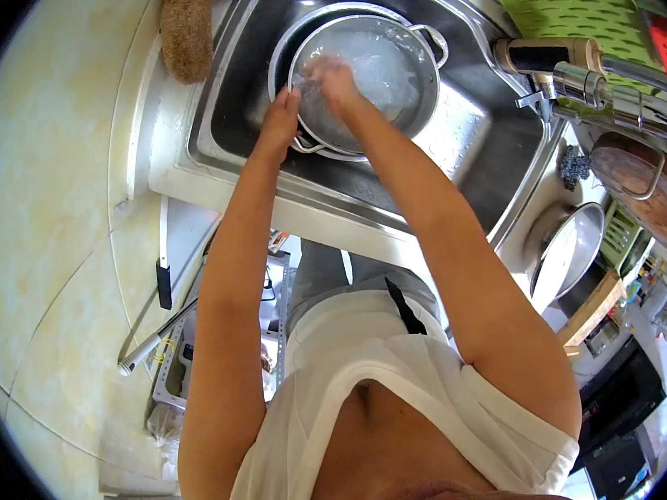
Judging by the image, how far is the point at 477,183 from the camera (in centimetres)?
55.7

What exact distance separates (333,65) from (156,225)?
444mm

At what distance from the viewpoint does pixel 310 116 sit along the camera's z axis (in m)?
0.419

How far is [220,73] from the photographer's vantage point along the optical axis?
0.280m

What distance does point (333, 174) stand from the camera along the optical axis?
500 mm

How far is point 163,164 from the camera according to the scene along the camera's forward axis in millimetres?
329

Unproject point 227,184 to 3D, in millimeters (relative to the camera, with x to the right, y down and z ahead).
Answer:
(-166, -100, 366)

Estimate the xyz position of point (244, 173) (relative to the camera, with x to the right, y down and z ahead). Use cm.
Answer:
(-12.3, -10.2, 32.4)

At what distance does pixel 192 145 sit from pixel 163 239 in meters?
0.235

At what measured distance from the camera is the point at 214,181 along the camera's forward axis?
36.0cm

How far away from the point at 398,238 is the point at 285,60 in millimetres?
389

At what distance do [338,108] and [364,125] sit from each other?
0.057 metres

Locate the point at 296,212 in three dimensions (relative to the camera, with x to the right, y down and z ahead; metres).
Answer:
(-0.059, -0.059, 0.399)

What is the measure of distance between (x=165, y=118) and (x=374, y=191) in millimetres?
389

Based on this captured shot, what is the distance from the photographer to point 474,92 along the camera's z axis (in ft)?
1.418

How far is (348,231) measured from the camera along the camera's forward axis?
1.393 ft

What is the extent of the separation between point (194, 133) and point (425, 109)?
0.398 meters

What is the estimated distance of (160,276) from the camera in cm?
50.8
